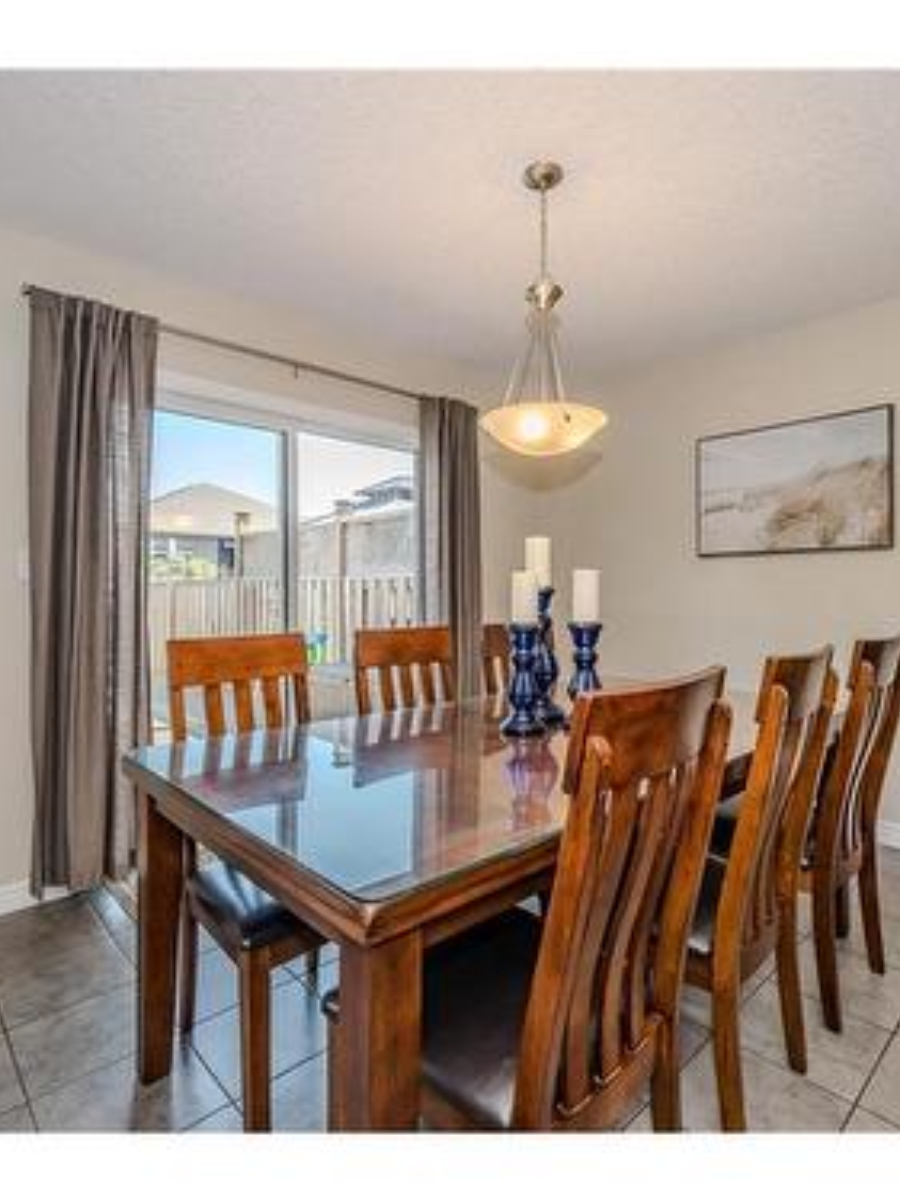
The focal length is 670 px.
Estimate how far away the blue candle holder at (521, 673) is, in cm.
185.8
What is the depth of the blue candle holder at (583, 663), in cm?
196.2
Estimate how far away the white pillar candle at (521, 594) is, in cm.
187.7
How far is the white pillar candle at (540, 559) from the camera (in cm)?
193.8
